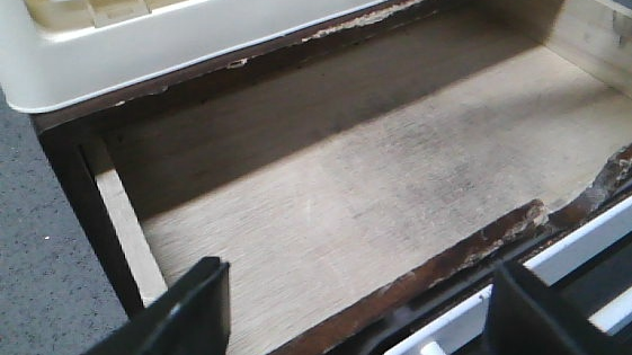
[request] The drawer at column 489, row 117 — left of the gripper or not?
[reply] No.
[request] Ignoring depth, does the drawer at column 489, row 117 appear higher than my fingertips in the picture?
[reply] Yes.
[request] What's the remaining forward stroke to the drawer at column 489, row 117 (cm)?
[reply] 24.1cm.
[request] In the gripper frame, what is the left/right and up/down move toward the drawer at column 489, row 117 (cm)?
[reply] 8.6cm to the right, then 3.9cm down.
